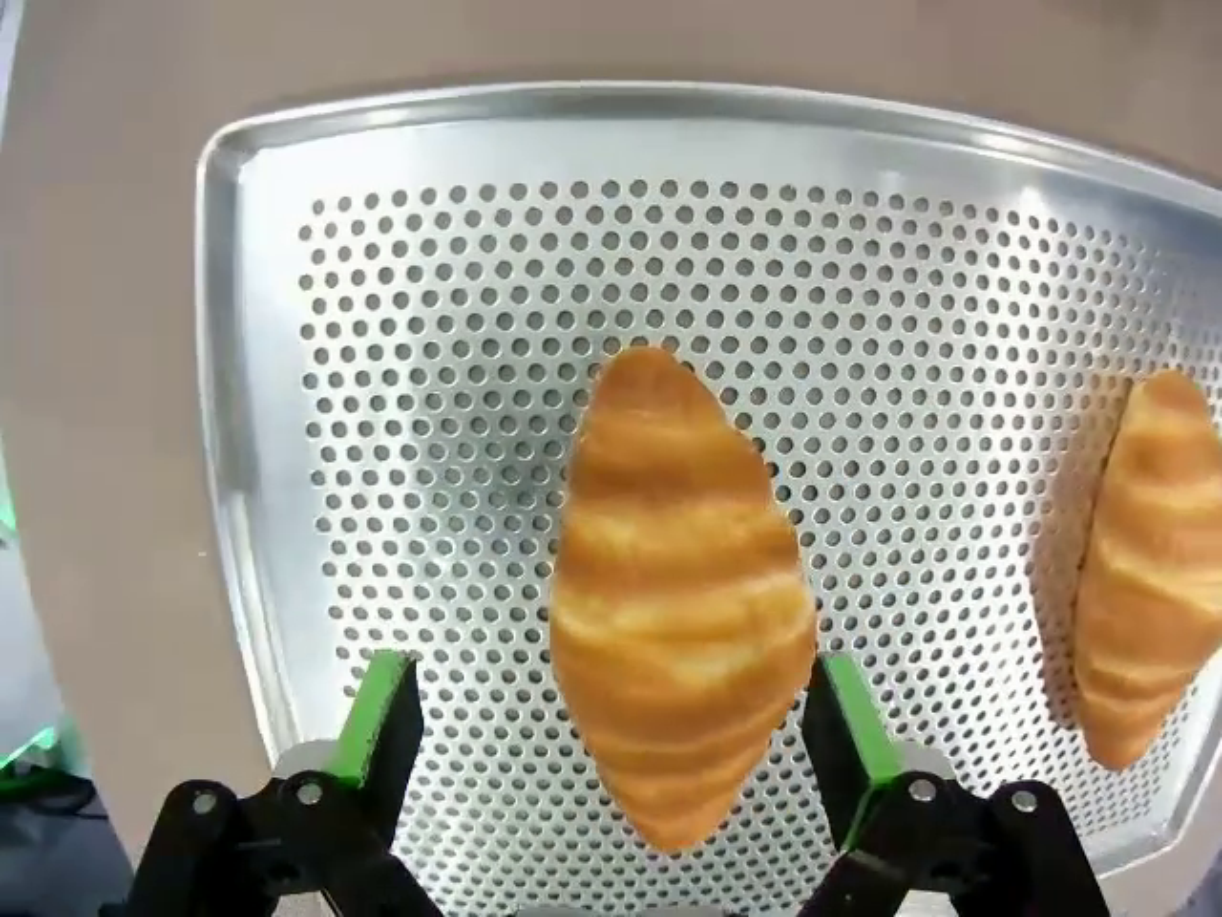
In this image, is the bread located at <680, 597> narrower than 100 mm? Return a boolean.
True

